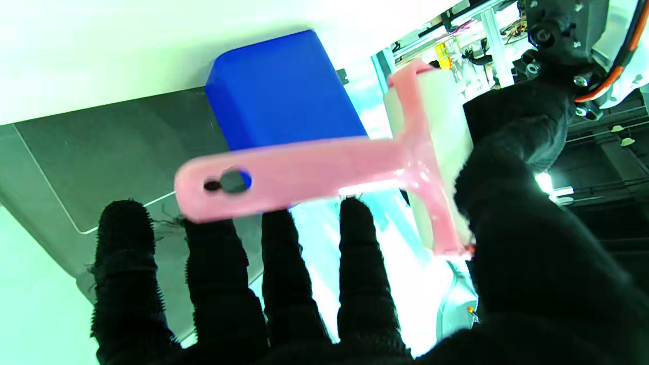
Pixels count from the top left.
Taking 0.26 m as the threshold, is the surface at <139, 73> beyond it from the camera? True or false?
True
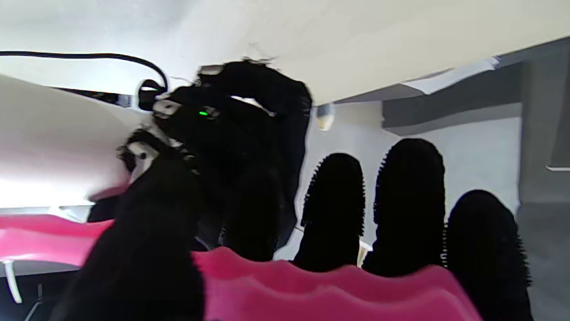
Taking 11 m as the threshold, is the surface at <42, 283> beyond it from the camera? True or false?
False
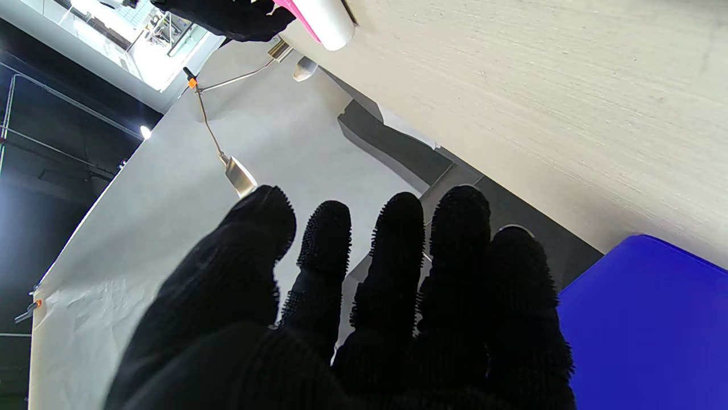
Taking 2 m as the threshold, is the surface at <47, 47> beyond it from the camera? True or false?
True
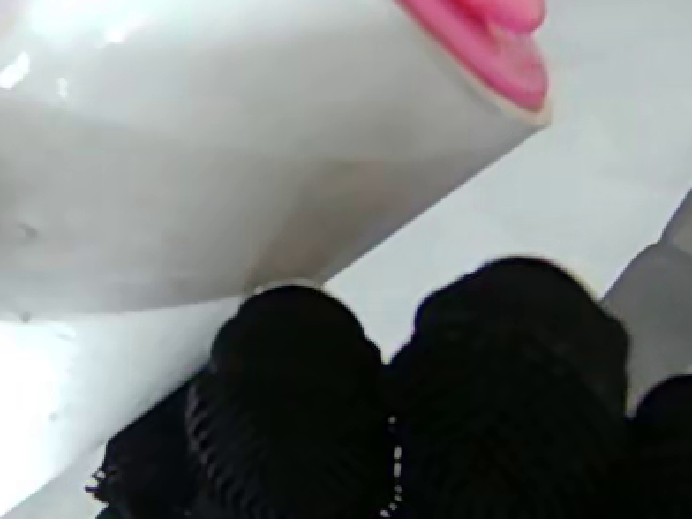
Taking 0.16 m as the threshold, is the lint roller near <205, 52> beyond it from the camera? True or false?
False
